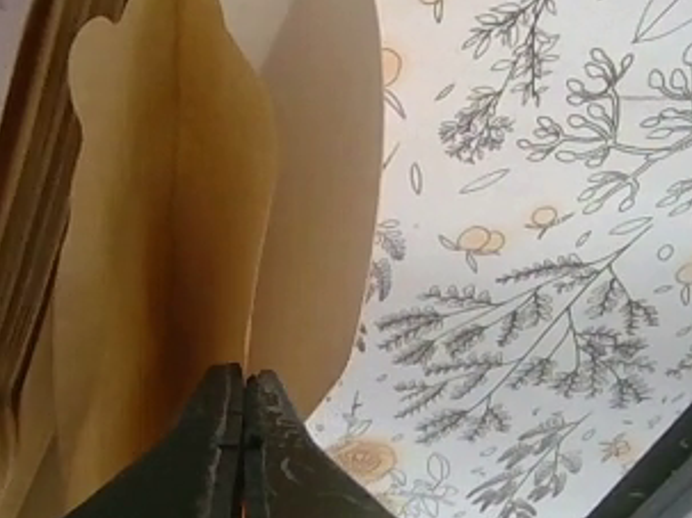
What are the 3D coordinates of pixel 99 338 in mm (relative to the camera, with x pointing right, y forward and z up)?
(-38, 135, -12)

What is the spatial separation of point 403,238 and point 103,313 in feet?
0.454

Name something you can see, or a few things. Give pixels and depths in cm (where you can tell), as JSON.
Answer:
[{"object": "cream holder", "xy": [309, 21]}, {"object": "brown paper coffee filter", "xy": [172, 201], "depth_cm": 14.8}]

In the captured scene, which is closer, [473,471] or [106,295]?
[106,295]

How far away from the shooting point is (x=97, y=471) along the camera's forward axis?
0.433ft

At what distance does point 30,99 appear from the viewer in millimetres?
138

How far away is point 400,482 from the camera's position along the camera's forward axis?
0.357 meters

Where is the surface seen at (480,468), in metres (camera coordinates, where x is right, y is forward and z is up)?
(0.052, 0.353, -0.082)

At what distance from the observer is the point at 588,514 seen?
1.254ft

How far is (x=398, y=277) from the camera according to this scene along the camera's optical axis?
27.3 centimetres

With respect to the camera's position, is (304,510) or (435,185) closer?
(304,510)

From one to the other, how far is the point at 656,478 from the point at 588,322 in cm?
12.9

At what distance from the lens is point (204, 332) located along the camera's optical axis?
0.146m

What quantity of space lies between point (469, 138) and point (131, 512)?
171 millimetres

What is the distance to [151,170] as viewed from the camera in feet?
0.472

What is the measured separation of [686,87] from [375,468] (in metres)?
0.187

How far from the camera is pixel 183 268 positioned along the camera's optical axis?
0.484 feet
